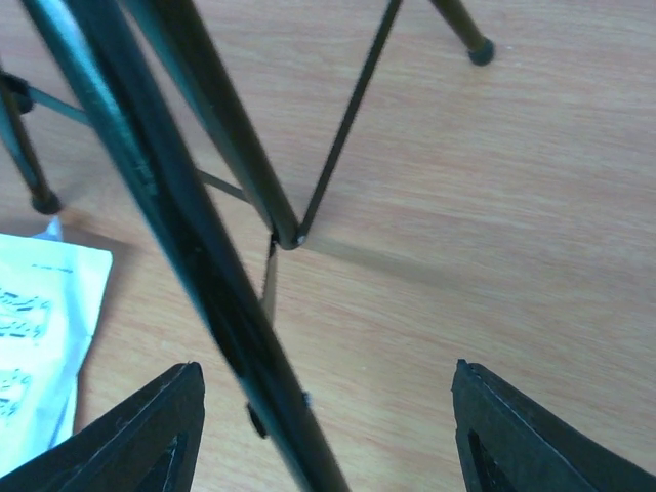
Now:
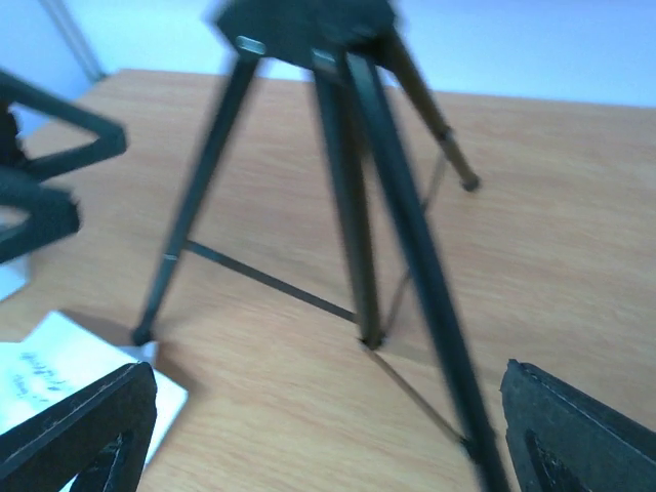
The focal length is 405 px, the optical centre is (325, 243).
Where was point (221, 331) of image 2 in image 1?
[162, 288]
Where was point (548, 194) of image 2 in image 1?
[597, 75]
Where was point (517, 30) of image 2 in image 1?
out of view
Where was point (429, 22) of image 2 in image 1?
out of view
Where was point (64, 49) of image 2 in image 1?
out of view
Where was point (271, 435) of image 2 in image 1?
[231, 425]
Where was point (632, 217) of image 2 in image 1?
out of view
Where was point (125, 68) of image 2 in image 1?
out of view
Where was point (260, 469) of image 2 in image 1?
[220, 472]
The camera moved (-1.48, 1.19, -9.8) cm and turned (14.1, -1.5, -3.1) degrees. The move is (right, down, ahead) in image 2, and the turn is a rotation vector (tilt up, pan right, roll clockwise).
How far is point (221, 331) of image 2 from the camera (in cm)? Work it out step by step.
Match in image 1: (162, 288)
Lens distortion: small
With the camera's turn undone = (162, 288) rotated by (-14.1, 1.5, 3.1) degrees = (160, 383)
Parallax in x = 160 - 221 = -61 px
Pixels from centre = 160 - 325 = -165 px
Depth = (focal length * move right - pixels from centre * move ahead) / parallax = (405 * (-1.48) - (-165) * (-9.8)) / (-61) = (-599.4 - 1617) / (-61) = -2216.4 / (-61) = 36.3 cm
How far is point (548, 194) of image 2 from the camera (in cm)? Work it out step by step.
Match in image 1: (597, 75)
Lens distortion: small
With the camera's turn undone = (597, 75) rotated by (-14.1, 1.5, 3.1) degrees = (601, 195)
Parallax in x = 601 - 548 = 53 px
Pixels from centre = 601 - 325 = 276 px
Depth = (focal length * move right - pixels from centre * move ahead) / parallax = (405 * (-1.48) - 276 * (-9.8)) / 53 = (-599.4 - (-2704.8)) / 53 = 2105.4 / 53 = 39.7 cm
